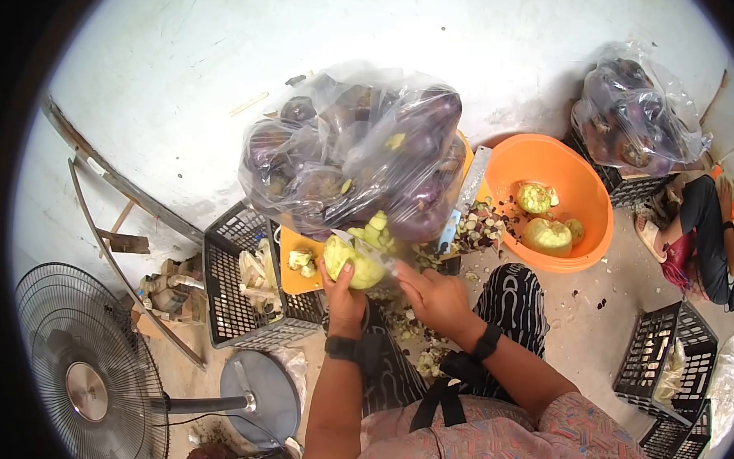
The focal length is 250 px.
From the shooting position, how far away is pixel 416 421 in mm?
289

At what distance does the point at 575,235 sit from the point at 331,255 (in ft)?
2.668

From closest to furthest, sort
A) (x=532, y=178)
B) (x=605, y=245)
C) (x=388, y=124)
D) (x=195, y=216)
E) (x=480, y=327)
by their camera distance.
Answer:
(x=480, y=327) → (x=388, y=124) → (x=605, y=245) → (x=532, y=178) → (x=195, y=216)

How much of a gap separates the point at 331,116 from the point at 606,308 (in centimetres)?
105.3

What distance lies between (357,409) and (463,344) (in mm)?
190

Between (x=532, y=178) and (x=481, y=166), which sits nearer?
(x=481, y=166)

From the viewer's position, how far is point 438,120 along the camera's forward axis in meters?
0.393

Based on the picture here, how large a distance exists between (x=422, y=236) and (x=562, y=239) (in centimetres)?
48.9

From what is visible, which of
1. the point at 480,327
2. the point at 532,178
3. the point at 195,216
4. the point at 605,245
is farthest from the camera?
the point at 195,216

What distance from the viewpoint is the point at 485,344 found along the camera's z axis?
11.78 inches

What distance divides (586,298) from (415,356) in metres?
0.646

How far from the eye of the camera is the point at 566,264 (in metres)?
0.526

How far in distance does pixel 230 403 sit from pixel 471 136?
4.493ft

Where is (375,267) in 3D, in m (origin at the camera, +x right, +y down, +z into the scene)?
(0.014, 0.059, 0.392)

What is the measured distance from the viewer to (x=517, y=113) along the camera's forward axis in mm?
764

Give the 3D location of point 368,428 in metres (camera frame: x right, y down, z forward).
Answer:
(-0.008, 0.331, 0.326)

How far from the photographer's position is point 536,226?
0.655 m

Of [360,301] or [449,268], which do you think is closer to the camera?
[360,301]

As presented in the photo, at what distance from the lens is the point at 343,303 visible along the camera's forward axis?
379 mm

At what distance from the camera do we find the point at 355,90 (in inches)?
19.96

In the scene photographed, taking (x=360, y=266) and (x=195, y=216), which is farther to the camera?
(x=195, y=216)

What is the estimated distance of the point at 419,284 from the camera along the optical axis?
33.1 centimetres

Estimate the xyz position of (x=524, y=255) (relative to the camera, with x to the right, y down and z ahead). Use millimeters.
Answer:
(418, 63, 575)
